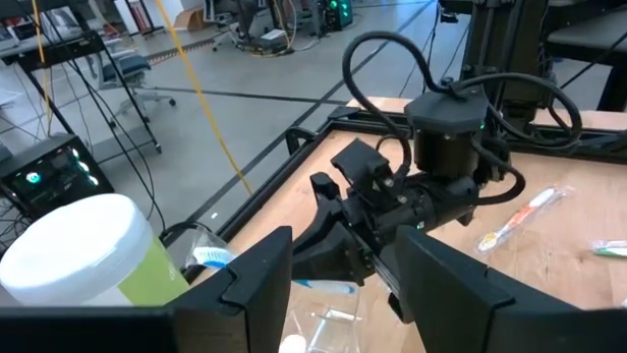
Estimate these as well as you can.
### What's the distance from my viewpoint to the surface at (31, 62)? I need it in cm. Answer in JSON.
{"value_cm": 211.2}

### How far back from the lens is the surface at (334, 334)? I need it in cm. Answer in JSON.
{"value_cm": 37.9}

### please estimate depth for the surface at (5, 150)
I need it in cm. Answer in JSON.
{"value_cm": 201.5}

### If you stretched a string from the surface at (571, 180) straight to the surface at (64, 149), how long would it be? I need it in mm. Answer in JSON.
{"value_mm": 2533}

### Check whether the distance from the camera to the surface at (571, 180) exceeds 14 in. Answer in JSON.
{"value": true}

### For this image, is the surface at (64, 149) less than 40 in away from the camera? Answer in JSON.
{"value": false}

